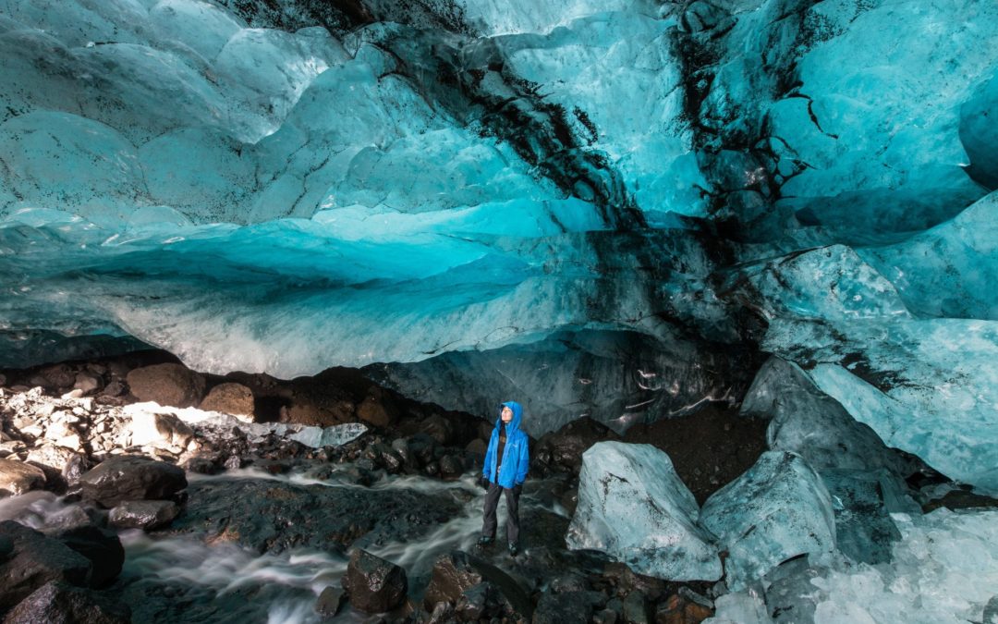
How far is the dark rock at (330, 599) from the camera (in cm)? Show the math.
Edge pixels: (329, 585), (329, 617)
Actual size ≈ 26.1 cm
Size in the image = 617 - 585 = 32 px
Focal length ≈ 510 px
Distance = focal length × actual size / size in the image = 510 × 26.1 / 32 = 416.0 cm
